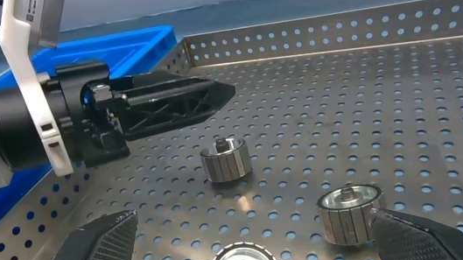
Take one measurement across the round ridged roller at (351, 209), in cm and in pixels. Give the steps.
Actual size ≈ 3.5 cm
Edge pixels: (351, 186), (351, 245)
Size in the image = 245 − 186 = 59 px
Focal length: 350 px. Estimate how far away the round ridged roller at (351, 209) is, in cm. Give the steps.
Distance from the camera = focal length × actual size ÷ size in the image = 350 × 3.5 ÷ 59 = 20.8 cm
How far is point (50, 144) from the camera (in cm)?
19.3
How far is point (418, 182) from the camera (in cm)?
23.7
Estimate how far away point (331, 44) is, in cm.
41.9
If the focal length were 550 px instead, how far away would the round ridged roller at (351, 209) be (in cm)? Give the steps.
Distance from the camera = focal length × actual size ÷ size in the image = 550 × 3.5 ÷ 59 = 32.6 cm
